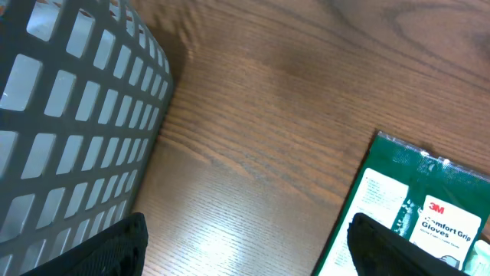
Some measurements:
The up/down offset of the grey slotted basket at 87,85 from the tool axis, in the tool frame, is 3.4 centimetres up.
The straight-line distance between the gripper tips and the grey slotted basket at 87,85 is 13.5 centimetres.
